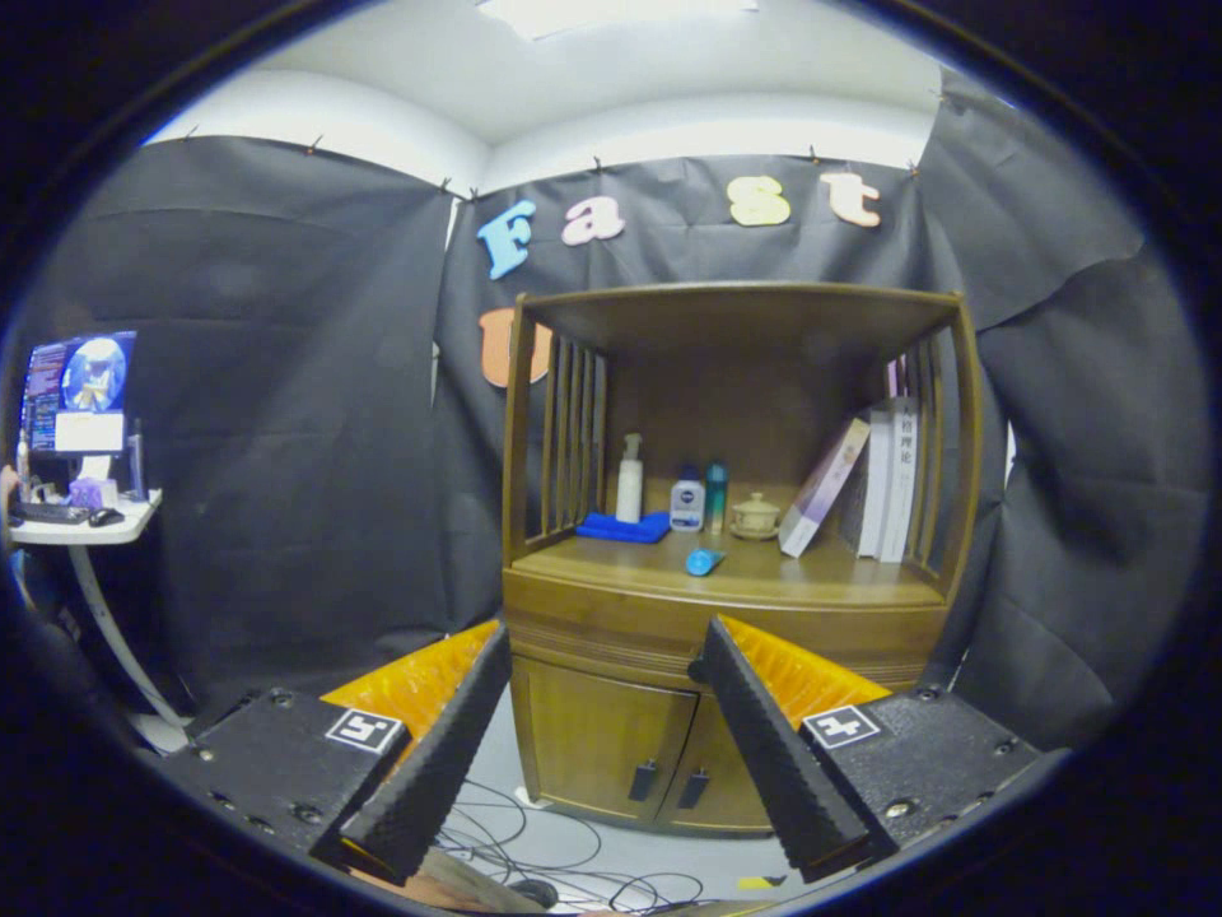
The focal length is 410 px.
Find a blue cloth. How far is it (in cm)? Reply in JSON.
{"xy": [600, 526], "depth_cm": 67.0}
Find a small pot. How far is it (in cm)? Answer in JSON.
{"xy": [752, 526], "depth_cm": 64.2}
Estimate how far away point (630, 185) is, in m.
1.09
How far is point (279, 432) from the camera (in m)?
0.84
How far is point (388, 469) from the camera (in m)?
1.14
